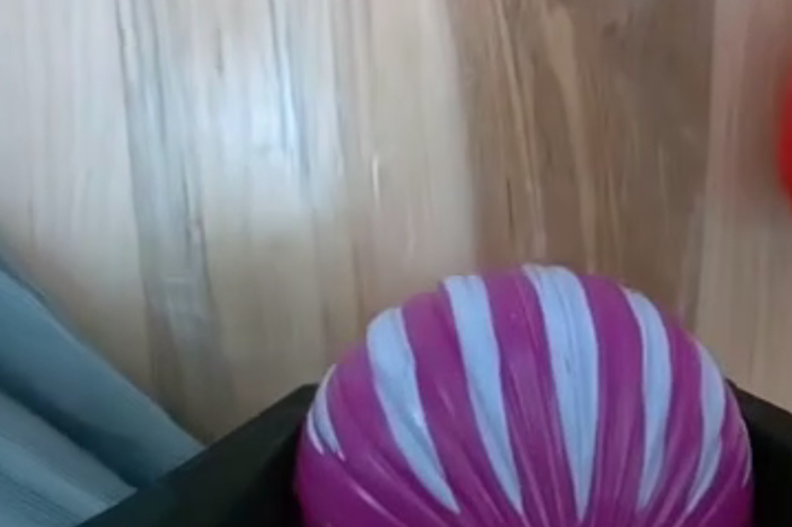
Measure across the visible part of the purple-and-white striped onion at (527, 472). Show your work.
Real span: about 5.1 cm
Endpoints: (294, 472), (751, 472)
Span in the image = 751 - 294 = 457 px
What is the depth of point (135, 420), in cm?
10.5
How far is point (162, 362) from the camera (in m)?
0.113
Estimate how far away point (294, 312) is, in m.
0.112
